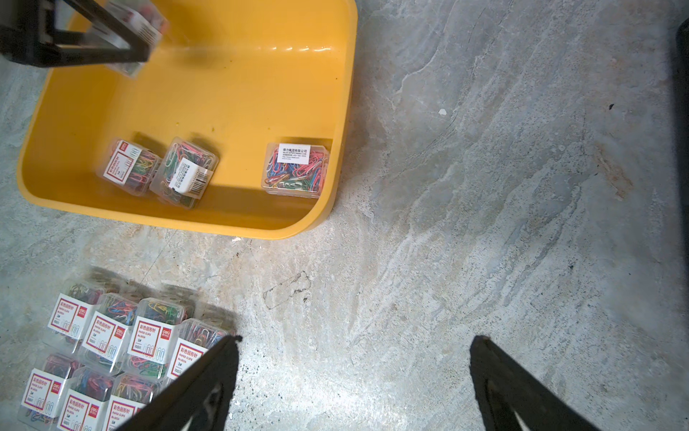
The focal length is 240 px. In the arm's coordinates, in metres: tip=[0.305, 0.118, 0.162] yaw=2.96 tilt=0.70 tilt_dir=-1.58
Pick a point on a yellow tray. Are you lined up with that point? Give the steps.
Yellow tray: pixel (242, 81)
Where the gripper would land if it went straight down: (373, 302)
Gap right in the image ≈ -0.169 m
Gap up in the image ≈ 0.255 m
Image right, in the arm's axes = (cos(yaw), sin(yaw)) = (cos(2.96), sin(2.96)) = (-0.984, 0.181)
Image up, in the arm's axes = (-sin(yaw), cos(yaw)) = (-0.181, -0.984)
Move = gap right * image right + gap up * image up = -0.169 * (-0.984, 0.181) + 0.255 * (-0.181, -0.984) = (0.120, -0.282) m
New position = tip + move = (0.305, 0.118) + (0.120, -0.282) = (0.425, -0.164) m
Length of the move = sqrt(0.120^2 + (-0.282)^2) = 0.306 m
Lined up (within 0.02 m)? 0.306 >= 0.02, so no
